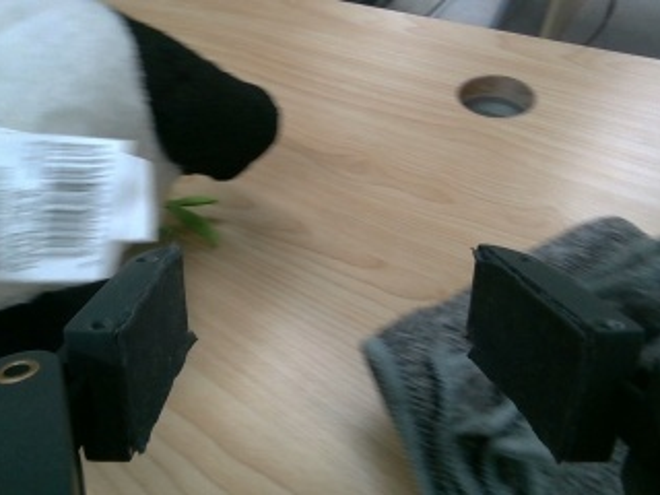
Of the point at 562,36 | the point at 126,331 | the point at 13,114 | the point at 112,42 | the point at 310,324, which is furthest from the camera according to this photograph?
the point at 562,36

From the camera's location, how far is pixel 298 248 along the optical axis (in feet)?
0.788

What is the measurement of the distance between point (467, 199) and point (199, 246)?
151 millimetres

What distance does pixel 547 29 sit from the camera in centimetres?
144.5

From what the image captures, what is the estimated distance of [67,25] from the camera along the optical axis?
5.55 inches

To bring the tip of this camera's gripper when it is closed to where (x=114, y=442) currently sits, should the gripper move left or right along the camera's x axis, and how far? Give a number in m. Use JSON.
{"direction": "left", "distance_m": 0.034}

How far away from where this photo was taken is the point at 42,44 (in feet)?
0.444

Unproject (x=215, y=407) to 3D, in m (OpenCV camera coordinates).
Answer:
(-0.049, 0.069, 0.189)

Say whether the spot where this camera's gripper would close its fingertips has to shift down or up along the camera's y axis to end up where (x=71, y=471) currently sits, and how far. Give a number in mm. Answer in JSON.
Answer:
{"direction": "down", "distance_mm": 18}

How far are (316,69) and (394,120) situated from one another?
0.089 metres

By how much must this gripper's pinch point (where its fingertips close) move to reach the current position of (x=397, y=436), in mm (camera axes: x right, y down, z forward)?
(27, 68, 66)

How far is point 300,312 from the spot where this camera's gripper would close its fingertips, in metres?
0.107

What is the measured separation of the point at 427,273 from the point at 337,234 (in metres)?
0.052

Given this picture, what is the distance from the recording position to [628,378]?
0.231 feet

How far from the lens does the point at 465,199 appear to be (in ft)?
0.836

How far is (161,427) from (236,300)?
0.067 meters

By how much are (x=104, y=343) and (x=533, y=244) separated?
21.7cm

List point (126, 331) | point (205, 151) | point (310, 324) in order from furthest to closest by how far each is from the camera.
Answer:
point (310, 324) → point (205, 151) → point (126, 331)

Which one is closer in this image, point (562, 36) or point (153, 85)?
point (153, 85)

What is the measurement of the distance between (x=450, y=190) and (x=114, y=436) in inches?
8.85

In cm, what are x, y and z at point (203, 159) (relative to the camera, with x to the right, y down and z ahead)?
(-5.5, -3.8, 18.9)

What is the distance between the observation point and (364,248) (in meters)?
0.238

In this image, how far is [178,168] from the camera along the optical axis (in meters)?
0.186

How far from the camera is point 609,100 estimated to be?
11.83 inches

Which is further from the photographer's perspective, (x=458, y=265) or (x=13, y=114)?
(x=458, y=265)

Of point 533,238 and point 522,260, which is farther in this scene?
point 533,238

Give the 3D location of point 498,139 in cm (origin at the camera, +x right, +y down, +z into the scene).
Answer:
(10.2, -6.6, 28.4)
